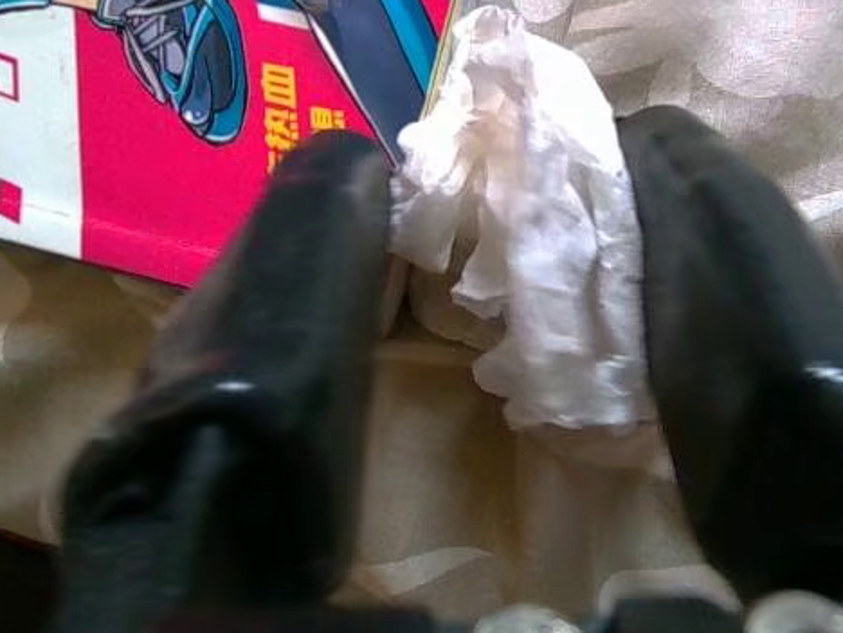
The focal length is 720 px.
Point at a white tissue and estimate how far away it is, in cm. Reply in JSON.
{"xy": [514, 179], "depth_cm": 8.5}
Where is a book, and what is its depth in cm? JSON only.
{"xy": [245, 0], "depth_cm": 10.0}
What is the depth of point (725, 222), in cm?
7.1
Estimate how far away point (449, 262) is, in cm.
9.6
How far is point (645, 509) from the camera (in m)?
0.10
